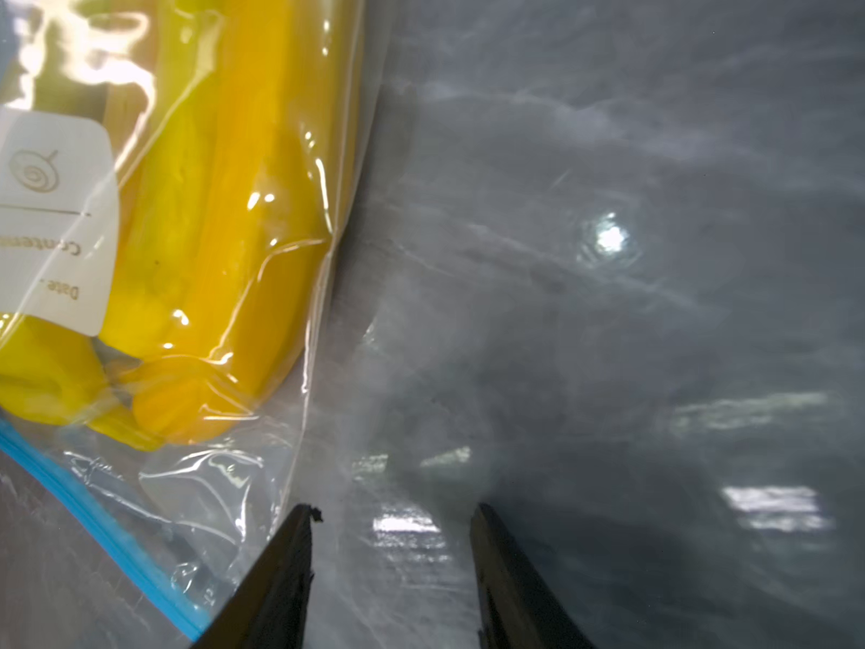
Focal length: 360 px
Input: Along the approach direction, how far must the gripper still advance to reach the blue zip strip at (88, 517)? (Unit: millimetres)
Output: 68
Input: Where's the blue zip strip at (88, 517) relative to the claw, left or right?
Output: left
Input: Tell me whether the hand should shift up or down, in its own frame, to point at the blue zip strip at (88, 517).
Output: down
